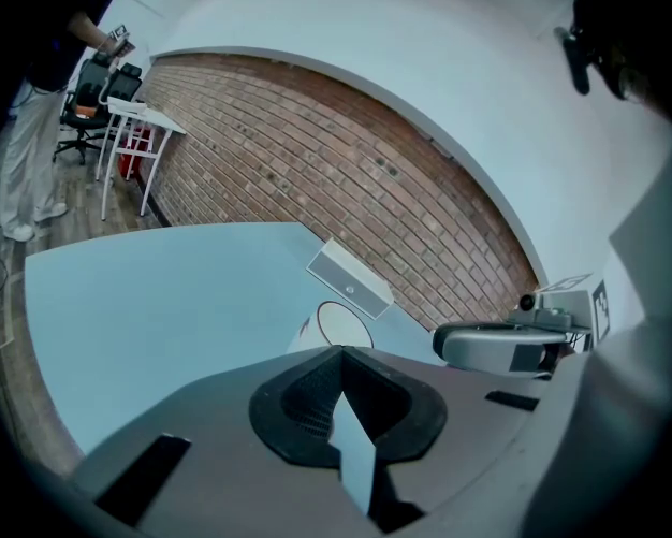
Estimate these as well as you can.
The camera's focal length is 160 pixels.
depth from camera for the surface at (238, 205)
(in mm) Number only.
757
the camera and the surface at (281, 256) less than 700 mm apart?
yes
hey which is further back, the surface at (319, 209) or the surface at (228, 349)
surface at (319, 209)
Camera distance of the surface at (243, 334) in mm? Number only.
173
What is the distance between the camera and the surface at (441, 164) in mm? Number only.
553
